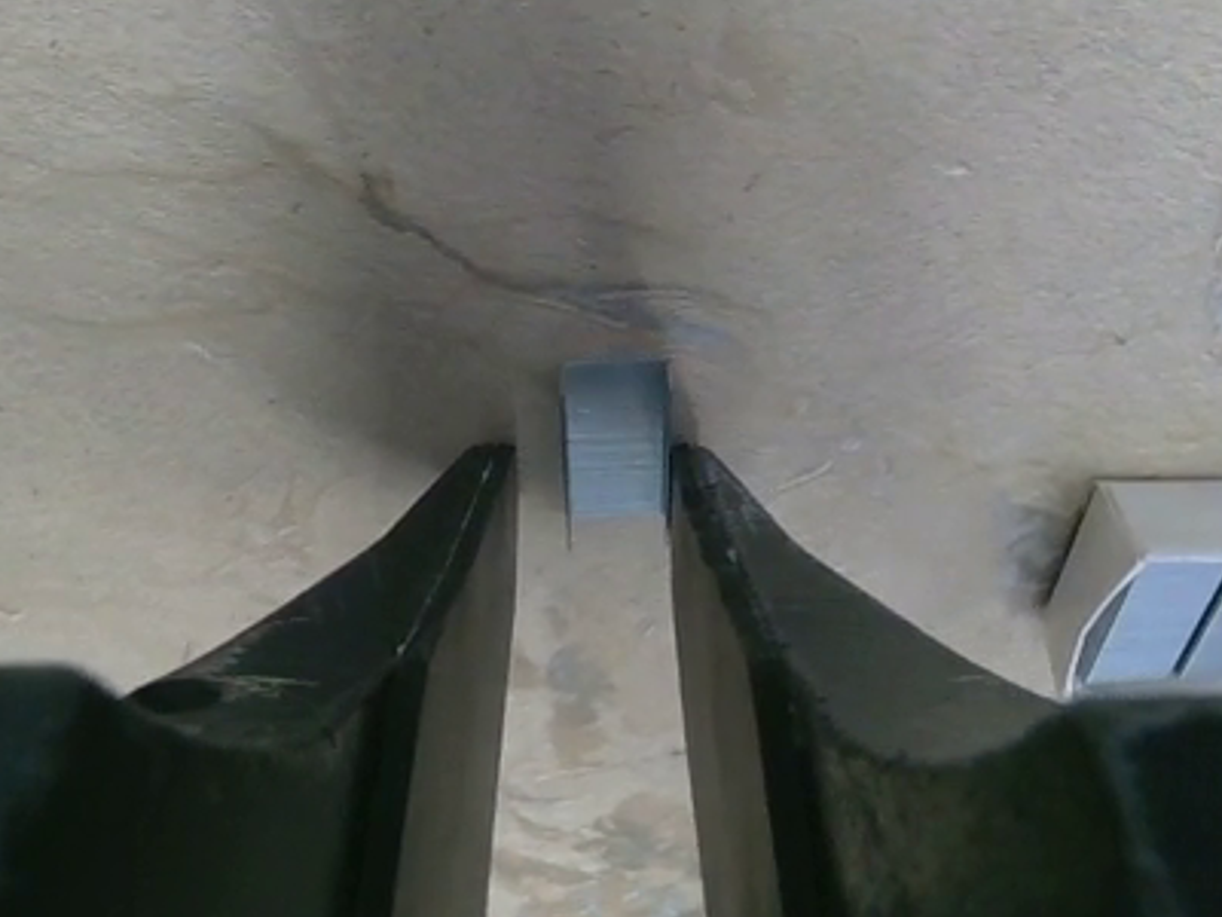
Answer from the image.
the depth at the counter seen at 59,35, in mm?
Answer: 112
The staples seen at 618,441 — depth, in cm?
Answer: 14.7
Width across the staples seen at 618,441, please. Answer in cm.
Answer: 1.3
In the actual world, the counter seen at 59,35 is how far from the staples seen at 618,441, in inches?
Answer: 3.0
